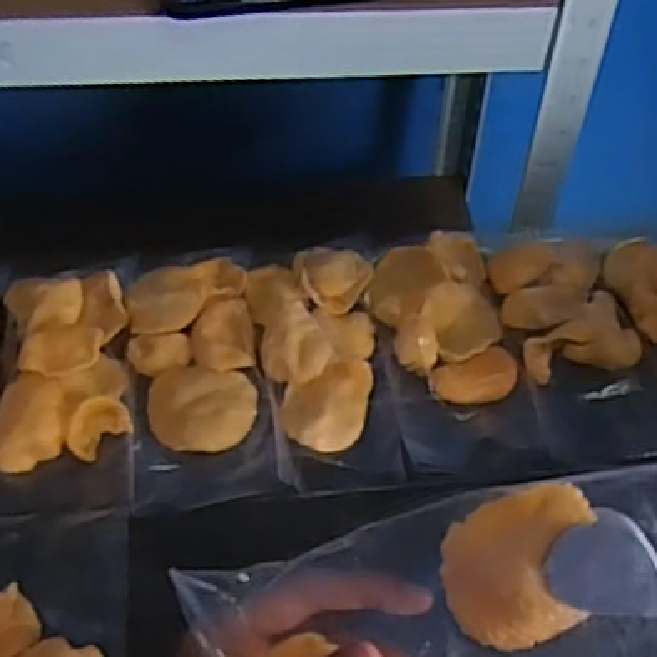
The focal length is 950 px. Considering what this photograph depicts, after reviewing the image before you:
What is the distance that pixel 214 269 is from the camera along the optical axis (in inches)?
25.37

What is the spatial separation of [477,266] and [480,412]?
0.382 ft

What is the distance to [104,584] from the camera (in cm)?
51.0

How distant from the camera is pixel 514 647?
0.31m

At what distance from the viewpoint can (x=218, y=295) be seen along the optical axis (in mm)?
622

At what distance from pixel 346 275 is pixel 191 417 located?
0.14 meters

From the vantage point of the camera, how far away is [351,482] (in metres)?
0.56

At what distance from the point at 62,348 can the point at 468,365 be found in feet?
0.83

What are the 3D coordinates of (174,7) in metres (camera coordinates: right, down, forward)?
(-0.093, -0.194, 0.585)

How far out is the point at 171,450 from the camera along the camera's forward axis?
1.855 ft

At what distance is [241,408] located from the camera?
577 mm

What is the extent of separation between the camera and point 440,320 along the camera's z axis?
61.3cm

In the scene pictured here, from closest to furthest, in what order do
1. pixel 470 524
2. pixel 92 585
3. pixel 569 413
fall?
pixel 470 524 → pixel 92 585 → pixel 569 413

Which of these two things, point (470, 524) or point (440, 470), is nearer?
point (470, 524)

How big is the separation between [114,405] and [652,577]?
0.37 metres

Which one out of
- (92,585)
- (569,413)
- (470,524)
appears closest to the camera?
(470,524)

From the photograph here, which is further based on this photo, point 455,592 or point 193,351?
point 193,351

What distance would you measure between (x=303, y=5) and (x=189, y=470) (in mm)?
298

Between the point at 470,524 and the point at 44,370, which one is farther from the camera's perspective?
the point at 44,370

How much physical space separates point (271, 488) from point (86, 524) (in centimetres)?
10.8

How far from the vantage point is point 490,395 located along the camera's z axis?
588mm

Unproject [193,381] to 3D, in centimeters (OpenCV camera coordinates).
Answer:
(-8.4, 3.4, 58.7)

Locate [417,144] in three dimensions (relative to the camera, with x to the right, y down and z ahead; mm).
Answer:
(100, -207, 1082)
